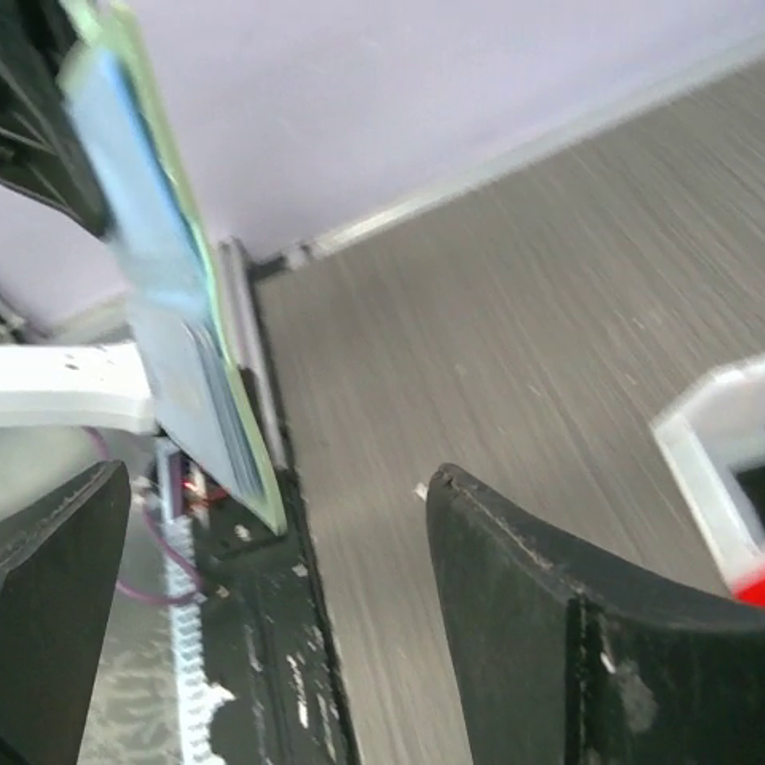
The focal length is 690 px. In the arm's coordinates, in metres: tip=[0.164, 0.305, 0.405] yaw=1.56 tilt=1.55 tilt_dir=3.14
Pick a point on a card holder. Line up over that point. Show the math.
Card holder: at (169, 319)
Spot straight below the gripper: below the picture
Gap right in the picture ≈ -0.047 m
Gap up in the picture ≈ 0.083 m
Picture right, in the arm's axes = (cos(yaw), sin(yaw)) = (cos(1.56), sin(1.56)) = (0.011, 1.000)
Picture up, in the arm's axes = (-sin(yaw), cos(yaw)) = (-1.000, 0.011)
Move = gap right × picture right + gap up × picture up = -0.047 × (0.011, 1.000) + 0.083 × (-1.000, 0.011) = (-0.084, -0.046) m
Target = tip + move = (0.164, 0.305) + (-0.084, -0.046) = (0.080, 0.259) m
Length of the move = √((-0.084)² + (-0.046)²) = 0.096 m
Lined up before moving (within 0.02 m)? 0.096 ≥ 0.02, so no
